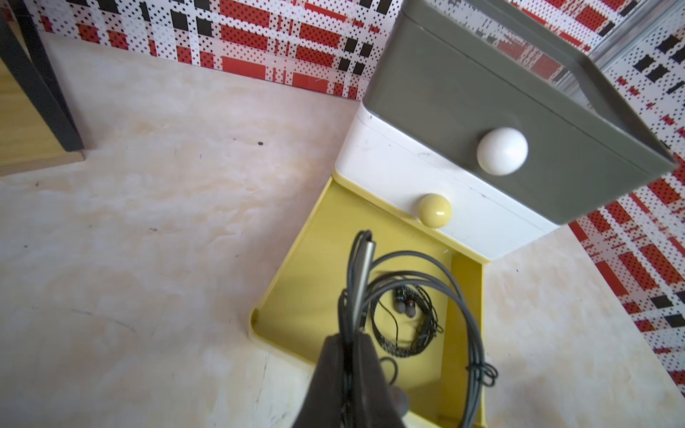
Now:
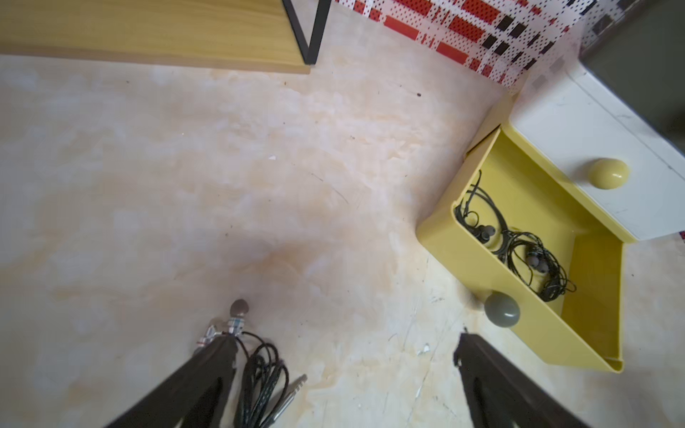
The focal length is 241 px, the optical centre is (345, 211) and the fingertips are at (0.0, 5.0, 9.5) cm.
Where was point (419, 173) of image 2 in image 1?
[257, 246]
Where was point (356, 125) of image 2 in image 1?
[162, 210]
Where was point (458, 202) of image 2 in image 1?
[259, 303]
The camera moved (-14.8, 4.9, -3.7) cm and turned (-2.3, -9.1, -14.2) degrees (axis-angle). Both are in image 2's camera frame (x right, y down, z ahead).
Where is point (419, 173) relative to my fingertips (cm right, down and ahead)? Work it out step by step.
In image 1: (257, 246)
Lens distortion: small
Corrected for the turn = (257, 246) rotated by (2.3, 9.1, 14.2) degrees = (294, 218)
Disparity in x = 294 - 419 = -125 px
Pixels from centre = 294 - 345 = -51 px
Depth = (focal length · move right - pixels from centre · move ahead) / disparity = (241 · (-14.8) - (-51) · (-3.7)) / (-125) = (-3566.8 - 188.7) / (-125) = -3755.5 / (-125) = 30.0 cm
Right of the camera ≈ 9.1 cm
Down from the camera ≈ -4.4 cm
From the fingertips = (right, down, depth) - fingertips = (9.1, -4.4, 30.0) - (0.0, 5.0, 9.5) = (9.1, -9.4, 20.5) cm
If I closed now, would that point be between the fingertips? no
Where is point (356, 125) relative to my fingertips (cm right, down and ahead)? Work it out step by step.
In image 1: (162, 210)
Lens distortion: small
Corrected for the turn = (162, 210) rotated by (2.3, 9.1, 14.2) degrees = (222, 165)
Disparity in x = 222 - 356 = -134 px
Pixels from centre = 222 - 345 = -123 px
Depth = (focal length · move right - pixels from centre · move ahead) / disparity = (241 · (-14.8) - (-123) · (-3.7)) / (-134) = (-3566.8 - 455.1) / (-134) = -4021.9 / (-134) = 30.0 cm
Right of the camera ≈ 1.4 cm
Down from the camera ≈ -10.0 cm
From the fingertips = (right, down, depth) - fingertips = (1.4, -10.0, 30.0) - (0.0, 5.0, 9.5) = (1.4, -15.0, 20.5) cm
If I closed now, would that point be between the fingertips? no
